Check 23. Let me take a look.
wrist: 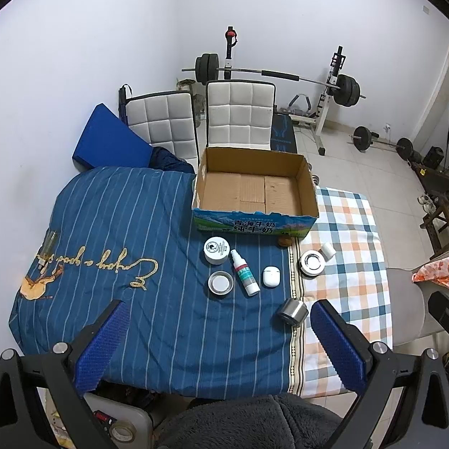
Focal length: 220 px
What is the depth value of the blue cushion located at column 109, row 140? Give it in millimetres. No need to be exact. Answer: 810 mm
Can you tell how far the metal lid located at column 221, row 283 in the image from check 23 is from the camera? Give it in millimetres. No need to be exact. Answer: 538 mm
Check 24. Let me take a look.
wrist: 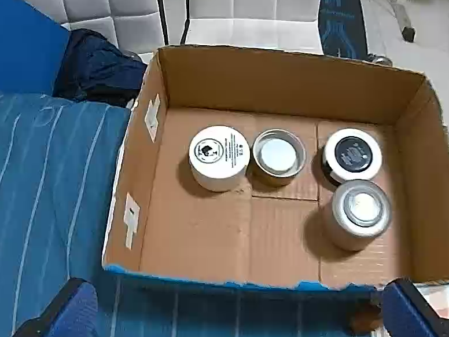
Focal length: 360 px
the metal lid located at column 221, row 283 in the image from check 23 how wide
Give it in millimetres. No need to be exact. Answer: 65 mm
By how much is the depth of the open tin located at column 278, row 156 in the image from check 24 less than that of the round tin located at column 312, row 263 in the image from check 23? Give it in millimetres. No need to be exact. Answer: 150 mm
